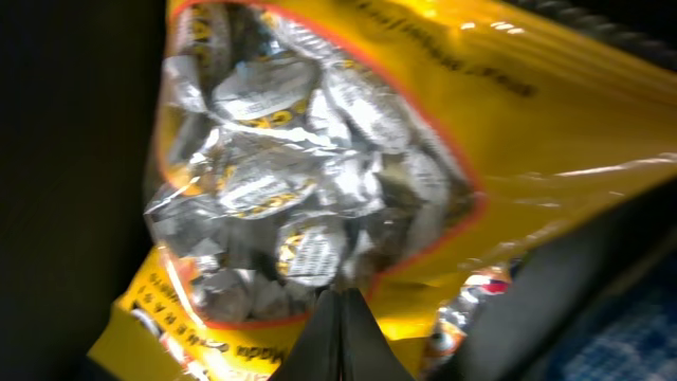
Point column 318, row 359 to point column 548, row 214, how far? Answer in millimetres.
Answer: Approx. 64 mm.
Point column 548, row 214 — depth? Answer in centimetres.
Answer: Approx. 8.3 cm.
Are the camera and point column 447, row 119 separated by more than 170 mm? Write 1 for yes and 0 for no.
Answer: 0
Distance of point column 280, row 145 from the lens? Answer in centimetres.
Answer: Approx. 8.8 cm.
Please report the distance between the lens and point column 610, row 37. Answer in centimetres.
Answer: Approx. 7.5 cm.
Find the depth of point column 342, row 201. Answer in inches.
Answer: Approx. 3.4 in.
